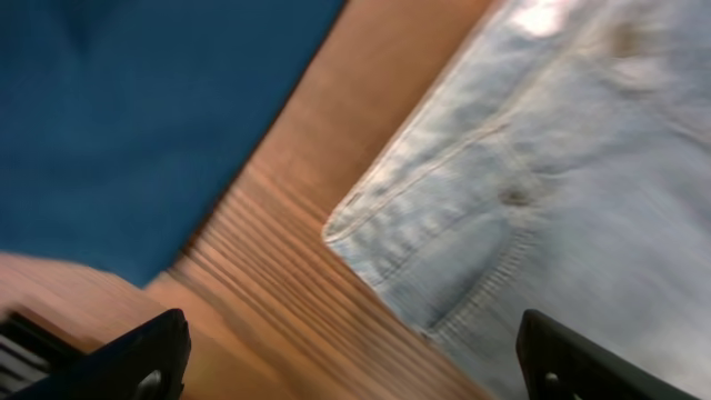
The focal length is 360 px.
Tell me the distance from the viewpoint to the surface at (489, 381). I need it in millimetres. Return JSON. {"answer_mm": 259}
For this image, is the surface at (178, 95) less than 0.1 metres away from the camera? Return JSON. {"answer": false}
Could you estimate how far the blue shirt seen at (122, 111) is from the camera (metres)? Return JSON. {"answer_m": 0.207}
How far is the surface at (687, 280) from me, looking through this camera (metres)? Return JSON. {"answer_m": 0.226}
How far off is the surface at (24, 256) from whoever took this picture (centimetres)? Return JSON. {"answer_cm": 25.3}
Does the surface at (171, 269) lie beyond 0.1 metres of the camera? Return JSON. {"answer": true}
